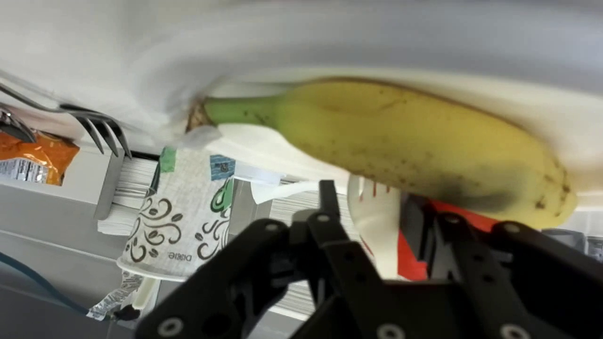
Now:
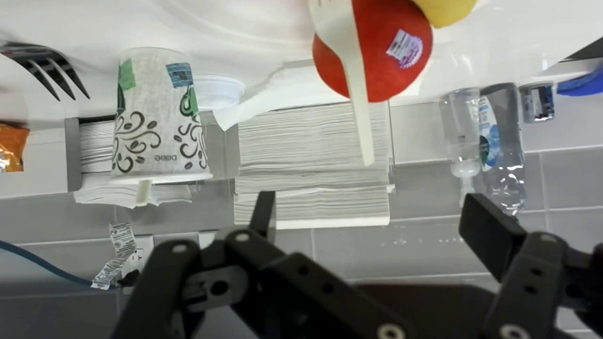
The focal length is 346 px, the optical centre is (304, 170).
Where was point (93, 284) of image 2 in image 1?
[89, 313]
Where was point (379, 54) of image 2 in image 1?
hidden
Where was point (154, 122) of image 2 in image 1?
[180, 215]
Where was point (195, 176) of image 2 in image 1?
hidden
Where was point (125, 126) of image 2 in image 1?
[151, 211]
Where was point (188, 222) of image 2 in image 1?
hidden
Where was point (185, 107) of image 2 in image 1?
[217, 202]
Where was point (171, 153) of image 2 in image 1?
[187, 252]
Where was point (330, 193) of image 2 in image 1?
hidden
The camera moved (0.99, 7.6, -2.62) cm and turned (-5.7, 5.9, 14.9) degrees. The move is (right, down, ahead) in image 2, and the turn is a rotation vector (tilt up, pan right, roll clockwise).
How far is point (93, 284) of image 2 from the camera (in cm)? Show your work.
Same point in image 1: (89, 313)
Lens distortion: small
Corrected for the turn = (89, 313) rotated by (5.7, -5.9, -14.9) degrees = (90, 338)
Parallax in y = 338 − 284 = 54 px
Pixels from centre = 338 − 170 = 168 px
Depth = (focal length × move down − pixels from centre × move ahead) ÷ parallax = (346 × 7.6 − 168 × (-2.62)) ÷ 54 = (2629.6 − (-440.16)) ÷ 54 = 3069.76 ÷ 54 = 56.8 cm
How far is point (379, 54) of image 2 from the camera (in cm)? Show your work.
Same point in image 1: hidden, so can't triangulate
Depth by eye ≈ 22.3 cm
